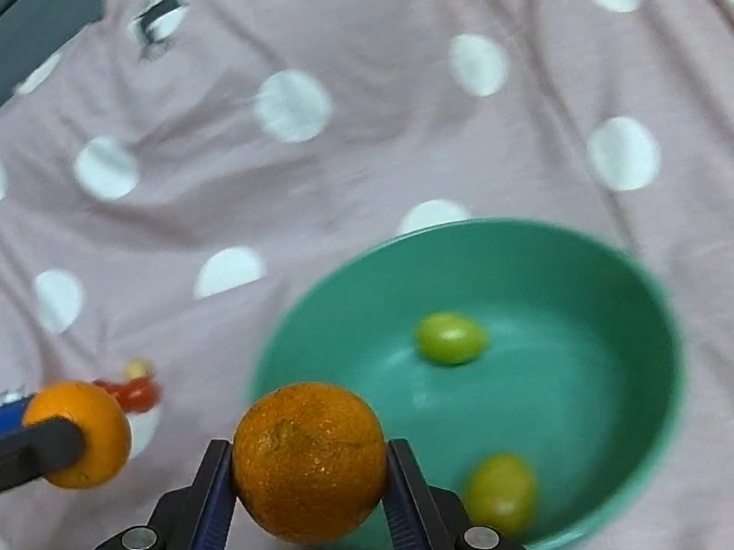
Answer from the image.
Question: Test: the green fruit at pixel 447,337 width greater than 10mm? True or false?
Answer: True.

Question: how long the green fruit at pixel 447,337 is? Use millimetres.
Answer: 46

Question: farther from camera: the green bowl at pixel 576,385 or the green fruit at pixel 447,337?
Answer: green fruit

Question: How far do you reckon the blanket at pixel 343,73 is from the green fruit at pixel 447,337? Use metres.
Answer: 0.277

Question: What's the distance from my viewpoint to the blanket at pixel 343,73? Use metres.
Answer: 0.387

